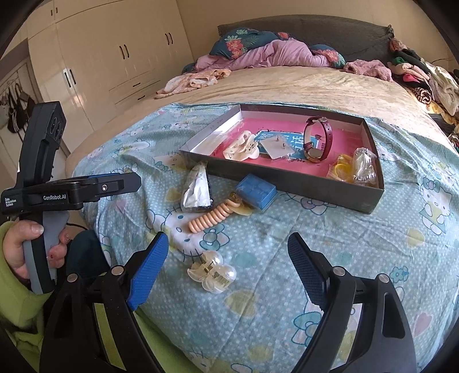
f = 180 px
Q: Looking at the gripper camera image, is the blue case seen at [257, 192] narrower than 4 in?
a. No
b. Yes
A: b
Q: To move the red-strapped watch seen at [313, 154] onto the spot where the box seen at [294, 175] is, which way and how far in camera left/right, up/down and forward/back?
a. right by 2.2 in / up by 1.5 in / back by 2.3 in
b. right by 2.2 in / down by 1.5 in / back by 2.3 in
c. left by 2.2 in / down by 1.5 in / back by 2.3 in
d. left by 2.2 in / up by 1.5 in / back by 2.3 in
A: c
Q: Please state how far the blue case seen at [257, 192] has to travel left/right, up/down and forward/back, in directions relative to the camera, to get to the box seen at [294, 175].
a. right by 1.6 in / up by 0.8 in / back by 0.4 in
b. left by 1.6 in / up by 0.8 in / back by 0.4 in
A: a
